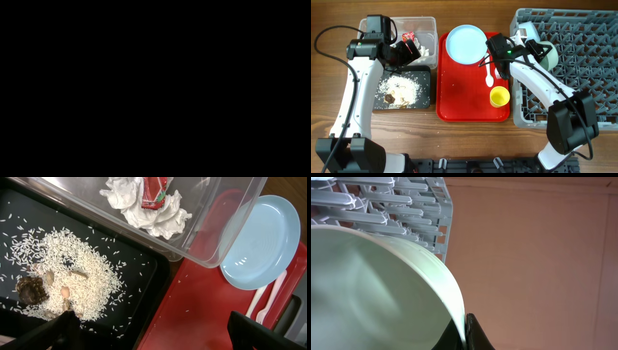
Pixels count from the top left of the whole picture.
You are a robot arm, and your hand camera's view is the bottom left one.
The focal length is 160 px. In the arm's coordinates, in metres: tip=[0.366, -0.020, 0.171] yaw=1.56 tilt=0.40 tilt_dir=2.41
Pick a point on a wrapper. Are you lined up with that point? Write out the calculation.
Wrapper: at (154, 191)
Where the gripper would land: (125, 267)
Offset right in the image ≈ 0.036 m
Offset up in the image ≈ 0.112 m
Image right, in the arm's axes = (cos(yaw), sin(yaw)) = (cos(1.56), sin(1.56)) = (0.011, 1.000)
Image up, in the arm's axes = (-sin(yaw), cos(yaw)) = (-1.000, 0.011)
Move = offset right × image right + offset up × image up = 0.036 × (0.011, 1.000) + 0.112 × (-1.000, 0.011) = (-0.112, 0.037) m
Target = tip + move = (0.366, -0.020) + (-0.112, 0.037) = (0.254, 0.017) m
Length of the move = √((-0.112)² + 0.037²) = 0.118 m
Lined up (within 0.02 m)? 0.118 ≥ 0.02, so no
